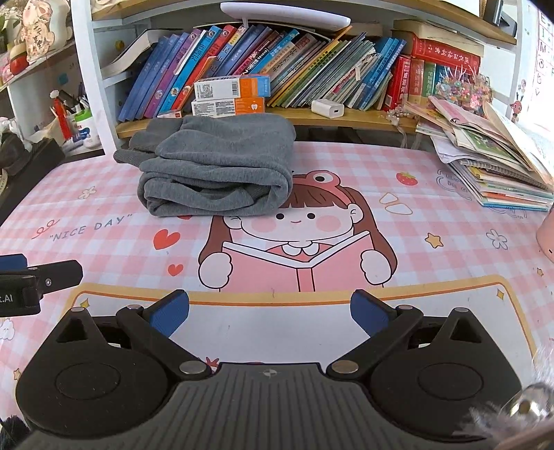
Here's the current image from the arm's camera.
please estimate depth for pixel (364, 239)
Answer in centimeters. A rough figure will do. 27 cm
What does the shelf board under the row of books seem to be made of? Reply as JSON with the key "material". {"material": "wood"}
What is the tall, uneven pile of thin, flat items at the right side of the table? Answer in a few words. A stack of magazines or papers
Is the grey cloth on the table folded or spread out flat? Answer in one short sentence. The grey cloth is loosely folded into a pile.
